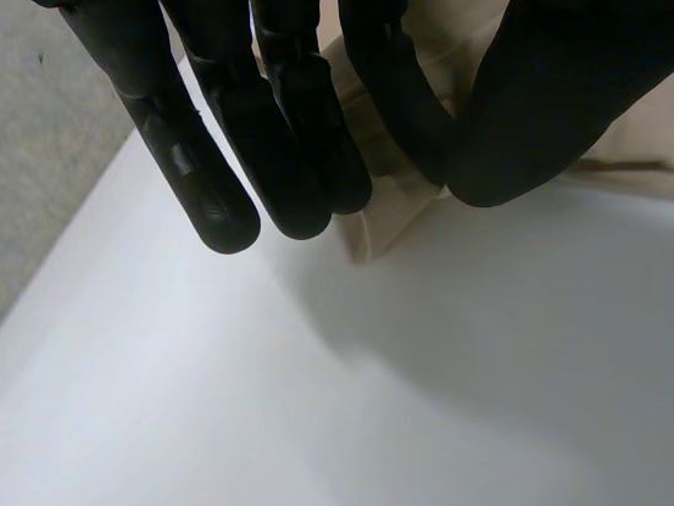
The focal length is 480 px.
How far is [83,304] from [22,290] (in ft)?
0.502

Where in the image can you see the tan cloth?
(383, 210)

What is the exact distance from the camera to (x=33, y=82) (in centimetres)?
45.5

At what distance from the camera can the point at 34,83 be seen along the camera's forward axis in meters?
0.456

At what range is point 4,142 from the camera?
1.507 ft

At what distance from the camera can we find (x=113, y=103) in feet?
1.628

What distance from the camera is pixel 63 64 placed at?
463mm

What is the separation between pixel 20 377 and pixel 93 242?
13.0 cm

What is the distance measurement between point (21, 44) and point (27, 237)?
185mm

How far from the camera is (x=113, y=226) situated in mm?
440

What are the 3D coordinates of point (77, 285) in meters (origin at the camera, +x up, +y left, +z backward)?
(-0.029, 0.231, -0.434)

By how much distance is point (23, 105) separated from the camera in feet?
1.502

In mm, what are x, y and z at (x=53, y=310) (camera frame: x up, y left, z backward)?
(-52, 257, -441)

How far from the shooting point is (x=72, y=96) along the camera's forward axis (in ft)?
1.560
